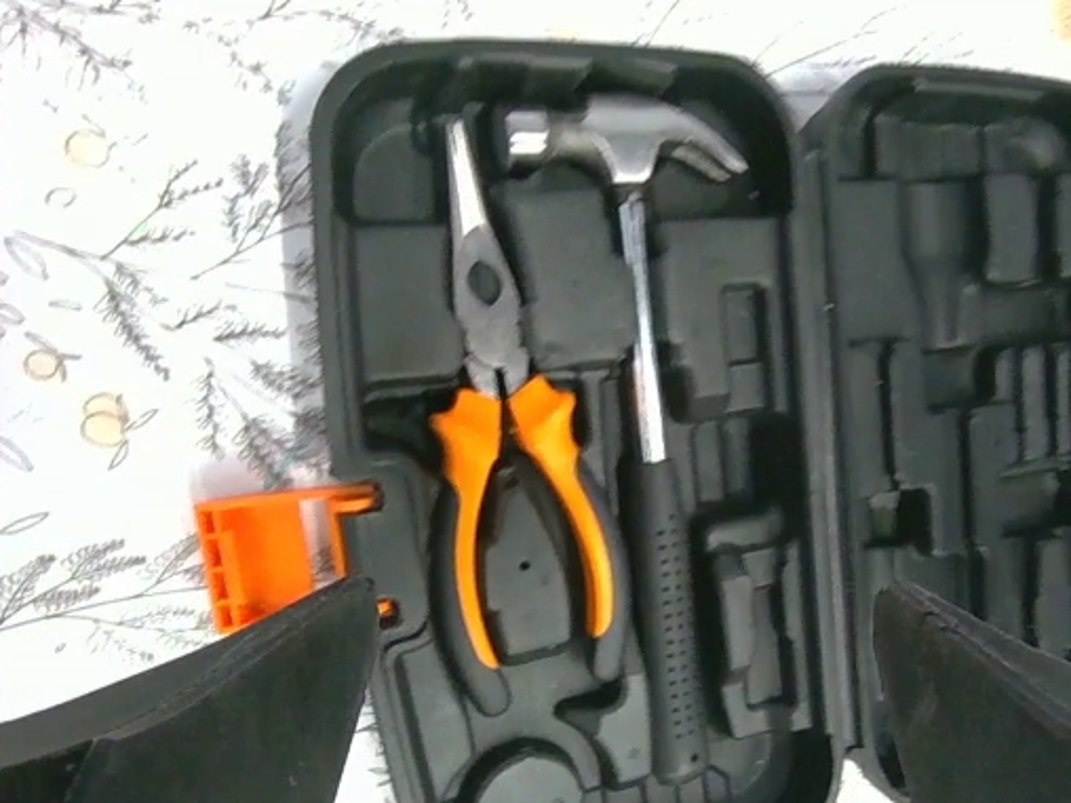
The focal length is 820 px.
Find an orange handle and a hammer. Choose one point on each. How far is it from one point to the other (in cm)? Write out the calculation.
Orange handle: at (540, 409), depth: about 22.9 cm
Hammer: at (620, 135), depth: about 23.3 cm
Offset across the image: about 8.2 cm
Depth offset = 23.3 - 22.9 = 0.4 cm
Straight-line distance = sqrt(offset across the image^2 + depth offset^2) = sqrt(8.2^2 + 0.4^2) = 8.2 cm
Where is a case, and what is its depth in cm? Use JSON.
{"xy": [897, 310], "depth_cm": 29.0}
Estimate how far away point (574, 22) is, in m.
0.249
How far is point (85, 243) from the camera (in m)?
0.203
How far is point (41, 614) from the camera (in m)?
0.207
